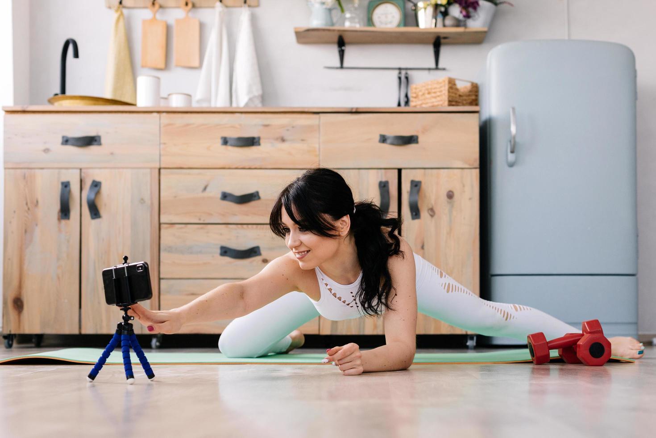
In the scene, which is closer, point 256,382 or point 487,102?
point 256,382

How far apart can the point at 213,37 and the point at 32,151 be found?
3.66ft

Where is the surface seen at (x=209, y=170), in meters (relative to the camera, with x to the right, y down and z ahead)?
(-0.54, -0.22, 2.82)

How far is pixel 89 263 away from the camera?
9.25ft

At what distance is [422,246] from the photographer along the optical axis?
2826mm

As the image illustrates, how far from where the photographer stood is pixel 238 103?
10.9 feet

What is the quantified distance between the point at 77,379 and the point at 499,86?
222 cm

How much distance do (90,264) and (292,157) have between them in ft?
3.42

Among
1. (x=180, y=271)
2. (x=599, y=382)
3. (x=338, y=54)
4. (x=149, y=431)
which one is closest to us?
(x=149, y=431)

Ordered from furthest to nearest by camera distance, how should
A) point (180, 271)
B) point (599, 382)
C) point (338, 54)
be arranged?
point (338, 54) > point (180, 271) > point (599, 382)

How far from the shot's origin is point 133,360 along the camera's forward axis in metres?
1.94

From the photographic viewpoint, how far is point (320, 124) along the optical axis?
9.30ft

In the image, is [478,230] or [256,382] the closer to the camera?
[256,382]

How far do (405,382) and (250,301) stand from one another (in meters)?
0.47

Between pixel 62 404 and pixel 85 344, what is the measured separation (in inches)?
82.1

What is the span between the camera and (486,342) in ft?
9.32

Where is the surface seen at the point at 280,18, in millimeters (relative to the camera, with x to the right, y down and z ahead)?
(-261, -1106, 3426)

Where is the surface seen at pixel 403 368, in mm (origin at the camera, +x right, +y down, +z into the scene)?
(192, 383, 1583)

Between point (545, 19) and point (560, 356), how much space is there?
2.21m

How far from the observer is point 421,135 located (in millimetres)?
2826

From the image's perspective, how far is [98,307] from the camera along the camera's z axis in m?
2.80

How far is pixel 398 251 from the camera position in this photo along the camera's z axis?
1630 millimetres

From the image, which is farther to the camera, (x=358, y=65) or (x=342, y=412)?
(x=358, y=65)
